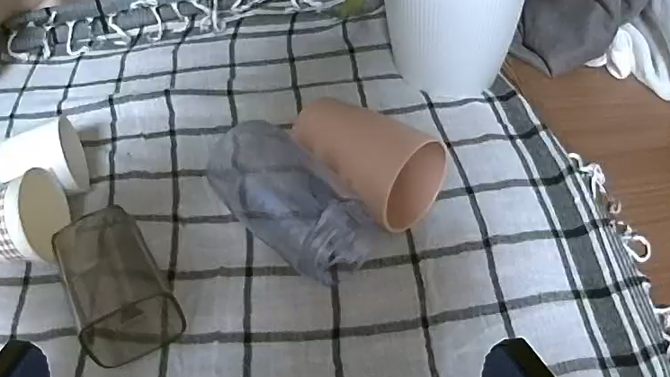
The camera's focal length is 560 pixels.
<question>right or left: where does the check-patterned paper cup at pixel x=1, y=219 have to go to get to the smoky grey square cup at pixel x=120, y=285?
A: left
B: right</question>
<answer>B: right</answer>
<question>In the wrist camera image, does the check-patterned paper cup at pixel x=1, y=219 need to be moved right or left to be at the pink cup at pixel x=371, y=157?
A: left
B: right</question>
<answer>B: right</answer>
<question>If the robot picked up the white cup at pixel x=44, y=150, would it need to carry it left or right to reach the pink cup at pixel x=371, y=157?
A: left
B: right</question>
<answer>B: right</answer>
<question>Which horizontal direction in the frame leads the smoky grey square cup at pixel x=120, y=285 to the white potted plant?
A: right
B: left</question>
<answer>A: right</answer>
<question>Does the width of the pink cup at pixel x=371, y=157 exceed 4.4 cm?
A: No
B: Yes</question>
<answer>B: Yes</answer>
